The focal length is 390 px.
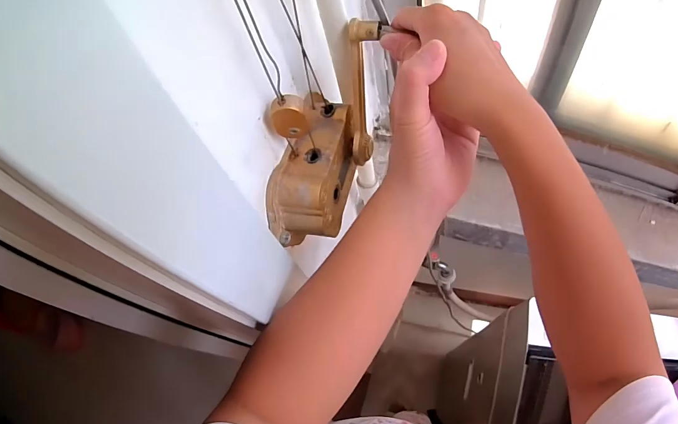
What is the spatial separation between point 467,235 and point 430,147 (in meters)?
0.395

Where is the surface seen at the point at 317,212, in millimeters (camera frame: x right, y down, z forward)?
(-16, 0, 281)

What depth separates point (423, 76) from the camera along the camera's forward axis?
21.8 centimetres

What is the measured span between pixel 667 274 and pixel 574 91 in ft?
1.249

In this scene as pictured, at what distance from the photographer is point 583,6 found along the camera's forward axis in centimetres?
32.2

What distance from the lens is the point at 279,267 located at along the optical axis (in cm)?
29.0

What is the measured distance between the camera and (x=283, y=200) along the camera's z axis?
0.281 m

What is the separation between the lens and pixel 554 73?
42.4 centimetres

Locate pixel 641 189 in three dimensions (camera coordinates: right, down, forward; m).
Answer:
(0.529, -0.052, 0.522)

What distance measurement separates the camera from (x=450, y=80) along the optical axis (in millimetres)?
220

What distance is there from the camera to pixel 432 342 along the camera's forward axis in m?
1.299

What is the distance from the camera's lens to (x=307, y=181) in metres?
0.279

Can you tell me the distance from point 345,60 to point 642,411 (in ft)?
1.113

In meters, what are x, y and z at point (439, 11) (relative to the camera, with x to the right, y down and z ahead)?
(0.064, -0.132, 0.221)

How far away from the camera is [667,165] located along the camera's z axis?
461mm
